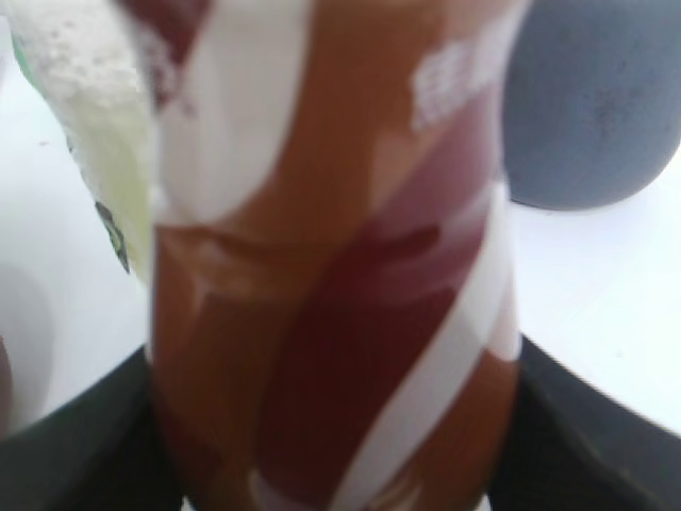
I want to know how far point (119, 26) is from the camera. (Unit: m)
about 0.113 m

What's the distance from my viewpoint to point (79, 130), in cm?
about 13.2 cm

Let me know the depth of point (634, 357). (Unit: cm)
about 15.8 cm

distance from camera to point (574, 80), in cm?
about 16.4 cm

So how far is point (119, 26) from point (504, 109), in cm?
about 12.4 cm

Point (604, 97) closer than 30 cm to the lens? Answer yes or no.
yes

